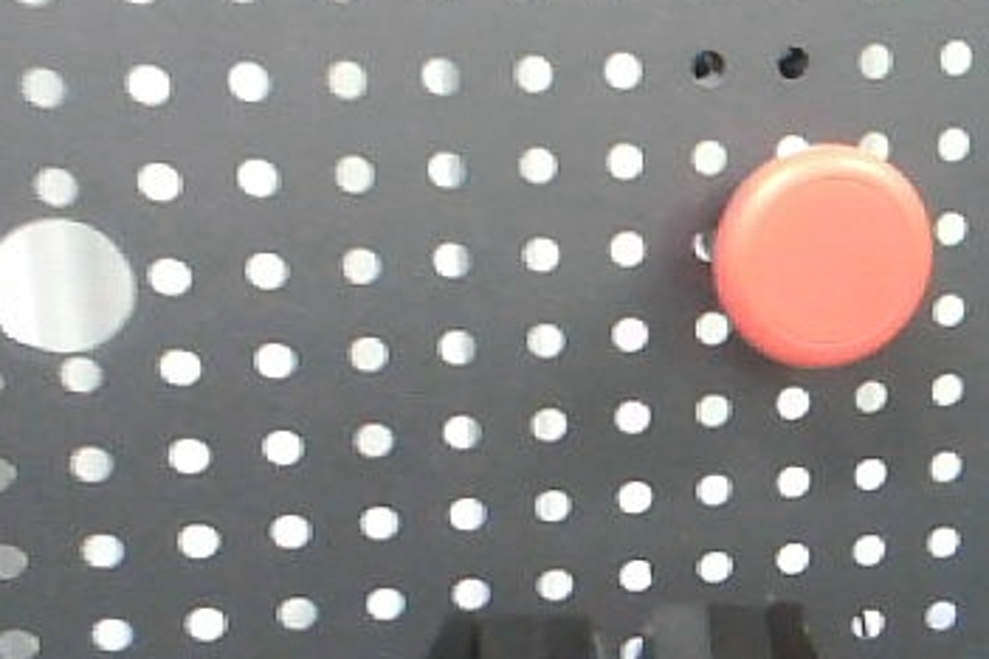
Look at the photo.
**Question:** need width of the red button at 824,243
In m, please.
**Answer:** Approximately 0.039 metres

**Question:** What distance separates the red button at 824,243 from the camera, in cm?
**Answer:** Approximately 24.2 centimetres

